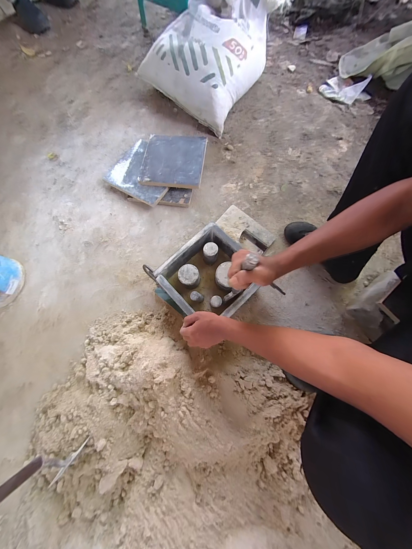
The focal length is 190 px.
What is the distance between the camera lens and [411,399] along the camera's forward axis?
0.162 metres

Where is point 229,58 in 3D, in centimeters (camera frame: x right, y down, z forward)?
(8.4, -78.5, 67.4)

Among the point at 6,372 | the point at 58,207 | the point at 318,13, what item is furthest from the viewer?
the point at 318,13

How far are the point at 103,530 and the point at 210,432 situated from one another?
0.332 meters

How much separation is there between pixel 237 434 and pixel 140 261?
592 mm

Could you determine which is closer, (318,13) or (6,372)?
(6,372)

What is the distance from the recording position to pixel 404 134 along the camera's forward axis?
325 millimetres

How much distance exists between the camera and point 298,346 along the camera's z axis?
0.274m

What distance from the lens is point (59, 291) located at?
62.9 cm

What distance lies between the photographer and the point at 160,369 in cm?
46.9

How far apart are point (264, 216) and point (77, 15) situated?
4.924ft

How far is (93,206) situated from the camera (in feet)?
2.347

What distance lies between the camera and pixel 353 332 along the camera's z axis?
0.583 metres

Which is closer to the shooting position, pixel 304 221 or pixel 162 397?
pixel 162 397

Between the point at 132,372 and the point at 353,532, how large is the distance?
0.448 meters

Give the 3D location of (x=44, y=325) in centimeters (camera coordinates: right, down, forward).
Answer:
(-51.9, 16.5, 59.4)

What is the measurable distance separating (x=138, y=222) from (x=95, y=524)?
833 millimetres

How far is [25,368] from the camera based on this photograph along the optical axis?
22.42 inches

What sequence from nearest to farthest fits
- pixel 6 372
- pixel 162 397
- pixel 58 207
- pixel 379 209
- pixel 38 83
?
1. pixel 379 209
2. pixel 162 397
3. pixel 6 372
4. pixel 58 207
5. pixel 38 83

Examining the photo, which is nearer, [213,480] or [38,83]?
[213,480]

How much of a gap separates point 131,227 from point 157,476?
0.735 m

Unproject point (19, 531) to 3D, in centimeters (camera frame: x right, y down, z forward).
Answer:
(-49.4, 67.9, 48.9)

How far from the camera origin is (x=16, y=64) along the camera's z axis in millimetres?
977
